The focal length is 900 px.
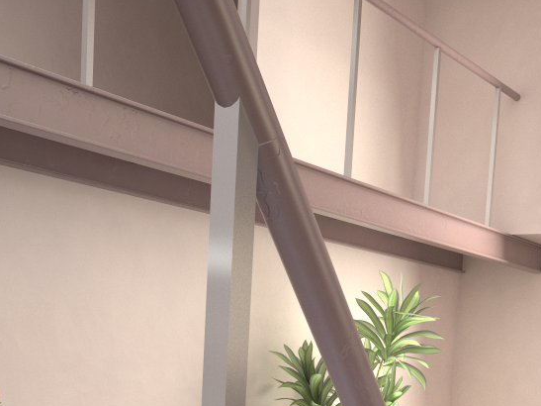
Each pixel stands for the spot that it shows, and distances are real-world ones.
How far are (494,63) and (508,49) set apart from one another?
14 cm

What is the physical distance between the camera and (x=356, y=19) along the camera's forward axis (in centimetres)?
504

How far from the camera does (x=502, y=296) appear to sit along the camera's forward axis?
7.17 m

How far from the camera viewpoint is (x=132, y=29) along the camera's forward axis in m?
7.29

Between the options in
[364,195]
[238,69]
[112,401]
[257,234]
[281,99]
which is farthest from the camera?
[281,99]

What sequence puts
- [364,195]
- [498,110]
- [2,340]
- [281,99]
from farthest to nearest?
[498,110], [281,99], [364,195], [2,340]

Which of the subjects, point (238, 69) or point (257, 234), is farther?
point (257, 234)

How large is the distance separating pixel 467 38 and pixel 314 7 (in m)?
1.45

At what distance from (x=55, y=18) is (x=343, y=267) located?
257 cm

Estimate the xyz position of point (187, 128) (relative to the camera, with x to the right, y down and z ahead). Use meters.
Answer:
(-0.34, -0.29, 3.99)

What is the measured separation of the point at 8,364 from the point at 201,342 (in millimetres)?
1236

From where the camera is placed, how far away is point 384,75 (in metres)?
6.77

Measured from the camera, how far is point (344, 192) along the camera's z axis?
489 centimetres

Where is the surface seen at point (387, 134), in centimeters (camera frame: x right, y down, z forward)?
(84, -48, 678)

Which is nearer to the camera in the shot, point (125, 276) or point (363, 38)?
point (125, 276)

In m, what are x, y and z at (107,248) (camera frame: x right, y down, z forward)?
(-0.79, 0.22, 4.52)

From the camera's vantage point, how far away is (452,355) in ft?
24.0

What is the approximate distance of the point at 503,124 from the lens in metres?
6.69

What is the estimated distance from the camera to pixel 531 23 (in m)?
6.70

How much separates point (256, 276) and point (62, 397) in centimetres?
154

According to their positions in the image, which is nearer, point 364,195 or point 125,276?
point 125,276

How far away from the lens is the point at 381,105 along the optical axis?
22.1ft

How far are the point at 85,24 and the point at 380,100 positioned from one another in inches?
134
